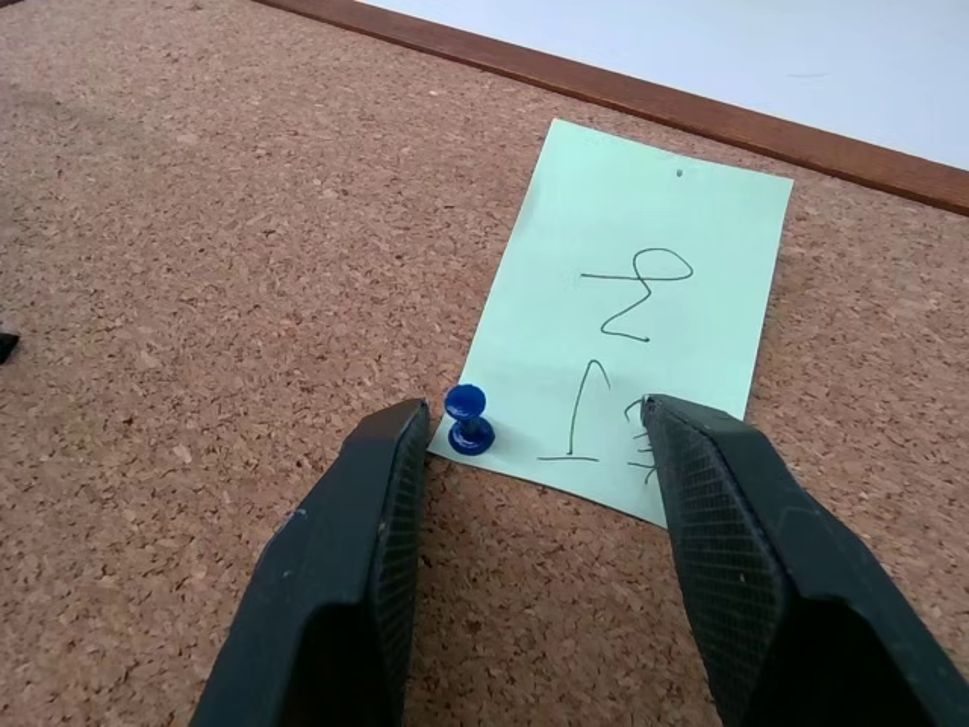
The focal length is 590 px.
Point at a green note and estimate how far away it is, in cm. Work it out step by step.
Pixel: (630, 291)
Opposite edges: (495, 280), (755, 362)
Span in pixels = sqrt((755 - 495)**2 + (362 - 280)**2) = 273 px
Real span ~ 5.4 cm
Depth = focal length * real span / span in pixels = 590 * 5.4 / 273 = 11.7 cm
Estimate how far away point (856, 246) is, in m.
0.136
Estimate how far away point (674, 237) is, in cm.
12.1
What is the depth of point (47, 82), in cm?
19.0
